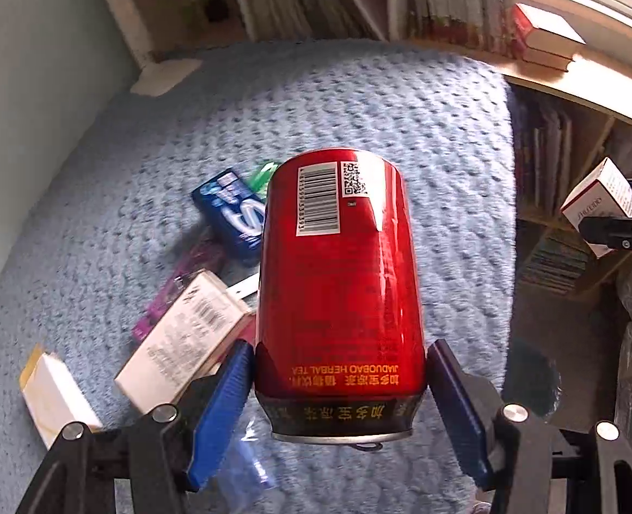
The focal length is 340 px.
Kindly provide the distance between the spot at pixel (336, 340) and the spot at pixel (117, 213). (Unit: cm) 38.3 cm.
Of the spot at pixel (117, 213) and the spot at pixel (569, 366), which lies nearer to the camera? The spot at pixel (117, 213).
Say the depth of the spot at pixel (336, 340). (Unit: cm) 9.7 cm.
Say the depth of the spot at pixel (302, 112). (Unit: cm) 39.3 cm.
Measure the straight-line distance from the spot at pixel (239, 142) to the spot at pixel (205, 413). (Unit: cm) 36.3 cm.
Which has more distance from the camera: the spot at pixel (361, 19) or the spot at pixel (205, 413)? The spot at pixel (361, 19).
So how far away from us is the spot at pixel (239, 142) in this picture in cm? 38.5 cm.
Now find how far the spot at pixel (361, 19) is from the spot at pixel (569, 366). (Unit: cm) 112.7 cm.
